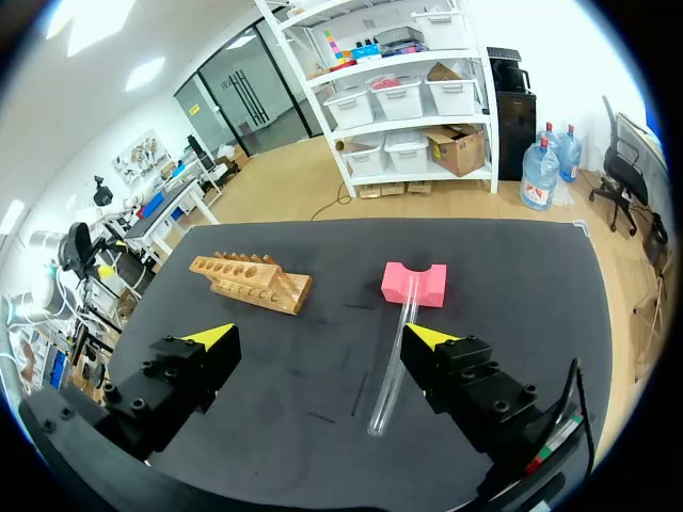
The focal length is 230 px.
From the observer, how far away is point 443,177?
136.0 cm

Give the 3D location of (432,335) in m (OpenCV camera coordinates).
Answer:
(0.046, 0.038, 0.085)

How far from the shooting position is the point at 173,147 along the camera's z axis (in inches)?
141.09

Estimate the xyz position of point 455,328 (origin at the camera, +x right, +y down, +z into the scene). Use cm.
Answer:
(15.8, 9.9, 23.5)

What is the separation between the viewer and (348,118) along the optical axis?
51.27 inches

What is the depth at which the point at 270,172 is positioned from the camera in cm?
298.1

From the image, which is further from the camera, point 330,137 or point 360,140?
point 360,140

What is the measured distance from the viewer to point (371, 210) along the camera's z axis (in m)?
1.639

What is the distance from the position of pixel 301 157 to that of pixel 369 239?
2846mm

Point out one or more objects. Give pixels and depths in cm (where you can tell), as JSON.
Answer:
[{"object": "pink notched block", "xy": [432, 287], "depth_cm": 24.4}, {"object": "wooden rack", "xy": [251, 281], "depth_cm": 29.9}, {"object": "clear glass test tube", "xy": [391, 366]}]

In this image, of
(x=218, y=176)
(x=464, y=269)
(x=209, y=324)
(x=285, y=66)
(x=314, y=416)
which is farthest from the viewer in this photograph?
(x=218, y=176)

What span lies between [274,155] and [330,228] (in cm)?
348.0

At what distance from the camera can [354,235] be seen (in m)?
0.411

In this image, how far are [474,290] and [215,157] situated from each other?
475.4 cm

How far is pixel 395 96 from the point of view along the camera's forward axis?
1.050 m

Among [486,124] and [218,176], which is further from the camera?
[218,176]

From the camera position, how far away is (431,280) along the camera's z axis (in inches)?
9.86

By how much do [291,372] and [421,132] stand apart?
1.623 metres
